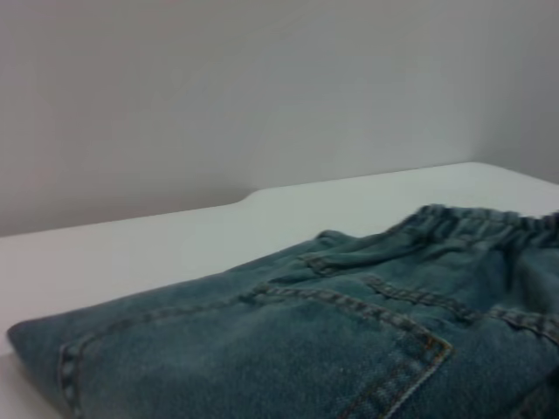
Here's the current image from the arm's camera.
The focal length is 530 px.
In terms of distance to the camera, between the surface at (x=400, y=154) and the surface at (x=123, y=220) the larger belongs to the surface at (x=400, y=154).
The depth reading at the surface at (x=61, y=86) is 0.373 metres.
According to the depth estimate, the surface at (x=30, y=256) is 0.344 metres from the camera.
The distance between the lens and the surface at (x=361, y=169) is 0.603 metres.
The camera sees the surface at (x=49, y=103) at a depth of 0.372 metres.
